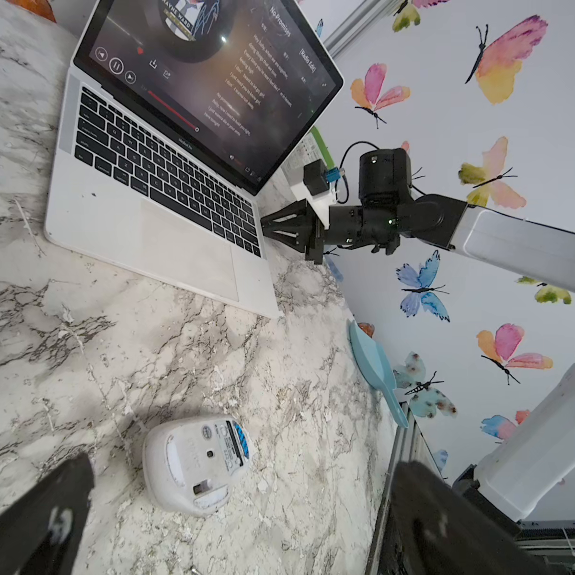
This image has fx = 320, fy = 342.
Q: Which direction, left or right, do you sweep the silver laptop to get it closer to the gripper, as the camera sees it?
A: right
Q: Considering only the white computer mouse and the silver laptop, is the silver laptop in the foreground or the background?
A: the background
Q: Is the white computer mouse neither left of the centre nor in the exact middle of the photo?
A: no
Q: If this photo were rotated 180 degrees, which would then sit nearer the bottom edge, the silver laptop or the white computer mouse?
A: the silver laptop
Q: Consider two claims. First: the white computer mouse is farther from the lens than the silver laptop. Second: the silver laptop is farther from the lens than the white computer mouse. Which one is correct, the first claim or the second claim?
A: the second claim
